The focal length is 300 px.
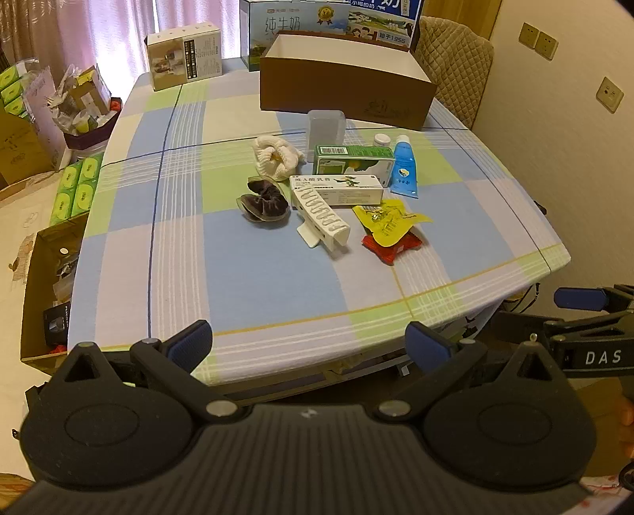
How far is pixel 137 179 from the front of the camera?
423mm

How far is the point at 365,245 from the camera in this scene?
1.232 ft

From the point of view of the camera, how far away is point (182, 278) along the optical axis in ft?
1.09

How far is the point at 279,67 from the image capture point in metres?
0.47

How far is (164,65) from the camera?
1.813 ft

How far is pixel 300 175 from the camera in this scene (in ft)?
1.48

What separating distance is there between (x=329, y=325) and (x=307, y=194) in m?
0.16

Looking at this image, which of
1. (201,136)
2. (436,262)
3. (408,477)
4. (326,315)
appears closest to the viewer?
(408,477)

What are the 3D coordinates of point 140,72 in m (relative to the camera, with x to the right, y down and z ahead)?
(-0.964, -1.025, 1.254)

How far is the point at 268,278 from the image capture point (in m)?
0.34

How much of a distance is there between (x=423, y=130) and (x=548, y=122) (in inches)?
25.83

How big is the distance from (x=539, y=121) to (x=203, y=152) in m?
1.11

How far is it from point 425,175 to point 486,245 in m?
0.17

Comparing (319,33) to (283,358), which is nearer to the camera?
(283,358)

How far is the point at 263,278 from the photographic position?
1.118ft

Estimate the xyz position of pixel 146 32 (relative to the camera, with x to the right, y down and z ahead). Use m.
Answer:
(-0.871, -1.173, 1.064)

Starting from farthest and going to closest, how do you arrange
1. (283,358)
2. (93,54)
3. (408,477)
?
(93,54), (283,358), (408,477)

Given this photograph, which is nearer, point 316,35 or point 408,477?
point 408,477

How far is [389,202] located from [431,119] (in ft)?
1.17

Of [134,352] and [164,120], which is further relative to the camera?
[164,120]

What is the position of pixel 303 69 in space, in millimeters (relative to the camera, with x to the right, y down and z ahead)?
(-11, -340, 475)

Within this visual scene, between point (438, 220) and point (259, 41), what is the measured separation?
24.29 inches

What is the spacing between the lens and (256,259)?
1.164ft
